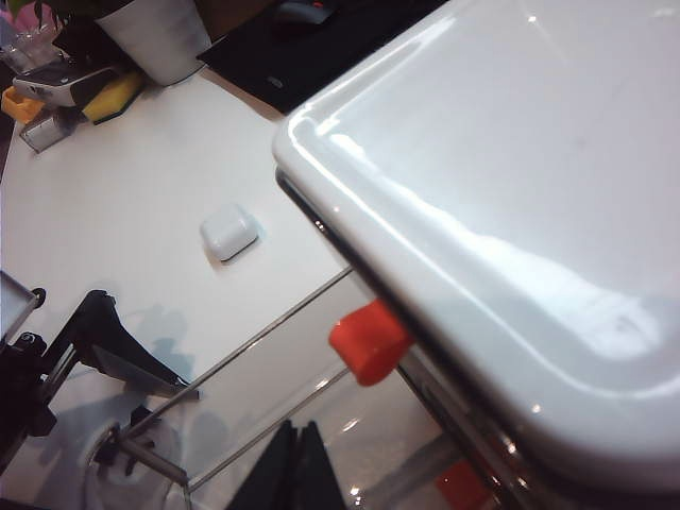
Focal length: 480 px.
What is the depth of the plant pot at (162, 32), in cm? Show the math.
True span: about 13.2 cm
Opposite edges: (130, 54), (199, 17)
Span in the image = sqrt((199 - 130)^2 + (54 - 17)^2) = 78 px
Distance = focal length * true span / span in the image = 480 * 13.2 / 78 = 81.2 cm
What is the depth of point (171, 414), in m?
0.309
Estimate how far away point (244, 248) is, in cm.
40.3
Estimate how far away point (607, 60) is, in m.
0.103
